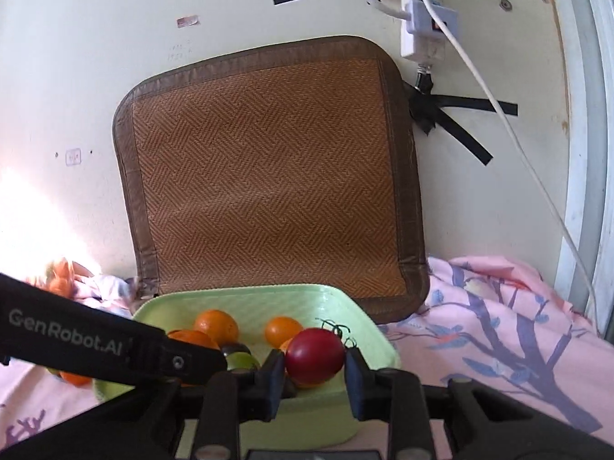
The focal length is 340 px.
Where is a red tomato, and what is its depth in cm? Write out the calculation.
Pixel: (316, 353)
Edge pixels: (315, 328), (315, 385)
Apparent size = 385 − 328 = 57 px
True size ≈ 2.4 cm
Depth = focal length × true size ÷ apparent size = 340 × 2.4 ÷ 57 = 14.3 cm
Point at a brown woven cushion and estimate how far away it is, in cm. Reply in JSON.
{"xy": [268, 166], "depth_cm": 38.6}
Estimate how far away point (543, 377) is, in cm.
22.2
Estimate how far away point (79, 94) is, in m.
0.364
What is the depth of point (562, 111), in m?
0.358
